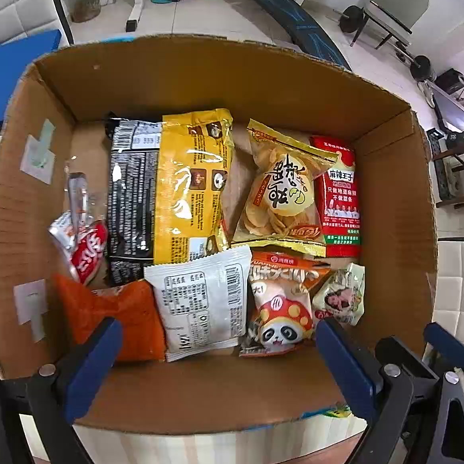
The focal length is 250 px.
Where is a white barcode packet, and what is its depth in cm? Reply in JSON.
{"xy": [202, 302], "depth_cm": 18.7}
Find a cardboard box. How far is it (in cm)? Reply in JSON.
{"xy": [395, 224], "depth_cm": 19.6}
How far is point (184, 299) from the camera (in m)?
0.182
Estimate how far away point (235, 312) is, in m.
0.200
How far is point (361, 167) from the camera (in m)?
0.239
